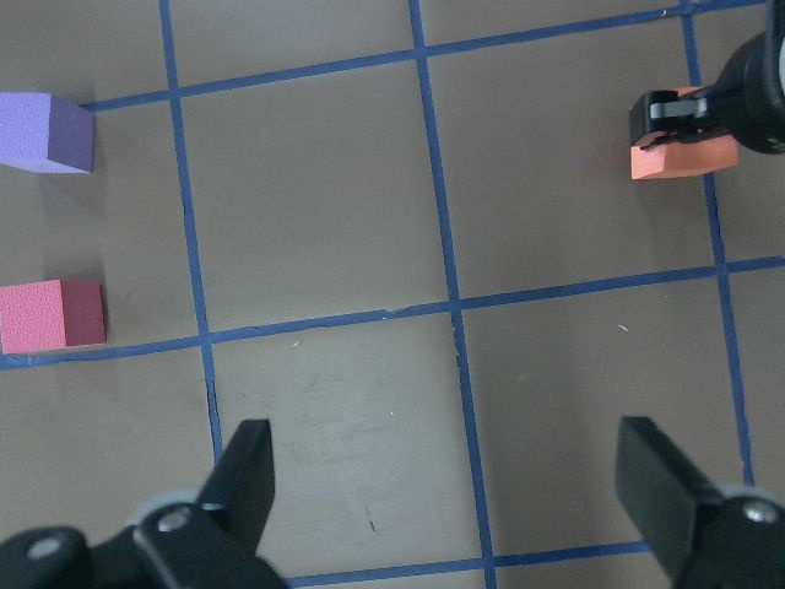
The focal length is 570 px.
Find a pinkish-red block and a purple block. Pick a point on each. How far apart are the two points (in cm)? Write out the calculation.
Pinkish-red block: at (53, 313), depth: about 49.7 cm
Purple block: at (44, 129), depth: about 49.6 cm
Difference across the image: about 16.0 cm
Depth difference = 49.7 - 49.6 = 0.1 cm
Straight-line distance = sqrt(difference across the image^2 + depth difference^2) = sqrt(16.0^2 + 0.1^2) = 16.0 cm
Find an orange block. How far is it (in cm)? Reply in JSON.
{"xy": [675, 160], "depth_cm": 44.8}
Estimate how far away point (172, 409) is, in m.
0.55
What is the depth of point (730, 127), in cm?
33.1
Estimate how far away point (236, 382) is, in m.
0.54
